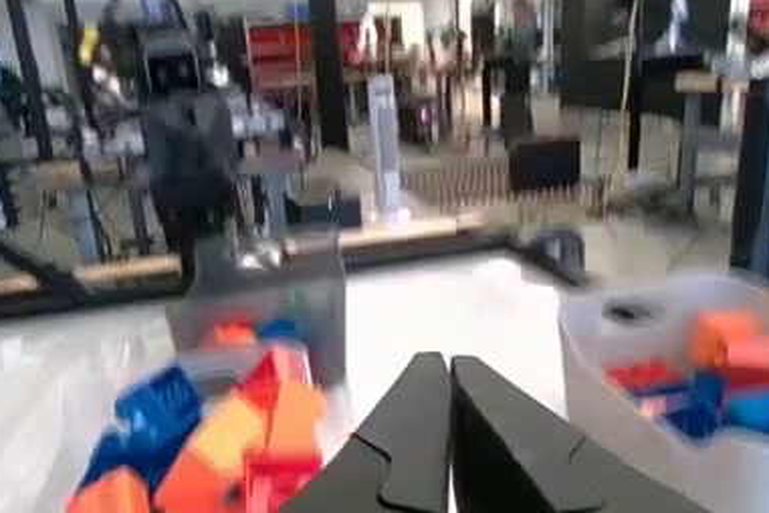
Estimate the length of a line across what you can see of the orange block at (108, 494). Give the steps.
Physical size ≈ 3.0 cm
Edge pixels: (77, 494), (146, 494)
Size in the image = 146 - 77 = 69 px
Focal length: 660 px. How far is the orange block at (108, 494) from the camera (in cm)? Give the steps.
Distance = focal length * physical size / size in the image = 660 * 3.0 / 69 = 28.7 cm
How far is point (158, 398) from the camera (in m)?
0.34
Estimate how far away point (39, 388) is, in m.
0.54
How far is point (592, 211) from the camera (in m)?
3.85
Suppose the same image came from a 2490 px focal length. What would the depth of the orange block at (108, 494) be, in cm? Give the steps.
Distance = focal length * physical size / size in the image = 2490 * 3.0 / 69 = 108.3 cm
